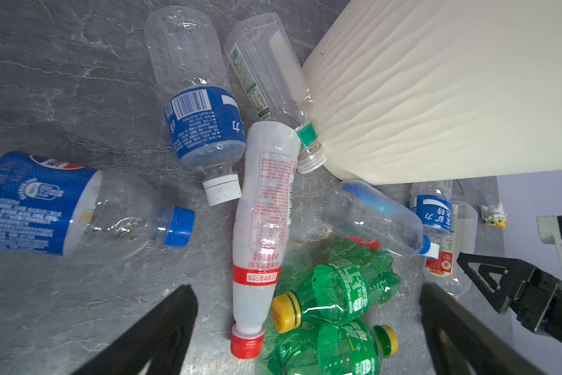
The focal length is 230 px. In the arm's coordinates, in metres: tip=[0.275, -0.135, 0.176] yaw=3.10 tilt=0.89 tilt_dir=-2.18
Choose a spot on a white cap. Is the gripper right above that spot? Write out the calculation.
White cap: at (221, 187)
Where the gripper would land: (210, 261)
Gap right in the picture ≈ -0.007 m, ignoring height (the point only appears right of the landing spot because of the viewpoint)
Gap up in the picture ≈ 0.062 m
Picture right, in the arm's axes = (cos(yaw), sin(yaw)) = (cos(3.10), sin(3.10)) = (-0.999, 0.042)
Picture up, in the arm's axes = (-sin(yaw), cos(yaw)) = (-0.042, -0.999)
Move = gap right × picture right + gap up × picture up = -0.007 × (-0.999, 0.042) + 0.062 × (-0.042, -0.999) = (0.004, -0.062) m
Goal = tip + move = (0.275, -0.135) + (0.004, -0.062) = (0.279, -0.197) m
Distance to move = √(0.004² + (-0.062)²) = 0.062 m
Lined up (within 0.02 m)? 0.062 ≥ 0.02, so no
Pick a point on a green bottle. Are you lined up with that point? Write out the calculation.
Green bottle: at (331, 348)
Where the gripper would land: (210, 261)
Gap right in the picture ≈ 0.108 m
Gap up in the picture ≈ -0.080 m
Picture right, in the arm's axes = (cos(yaw), sin(yaw)) = (cos(3.10), sin(3.10)) = (-0.999, 0.042)
Picture up, in the arm's axes = (-sin(yaw), cos(yaw)) = (-0.042, -0.999)
Move = gap right × picture right + gap up × picture up = 0.108 × (-0.999, 0.042) + (-0.080) × (-0.042, -0.999) = (-0.105, 0.084) m
Goal = tip + move = (0.275, -0.135) + (-0.105, 0.084) = (0.170, -0.051) m
Distance to move = √((-0.105)² + 0.084²) = 0.134 m
Lined up (within 0.02 m)? 0.134 ≥ 0.02, so no
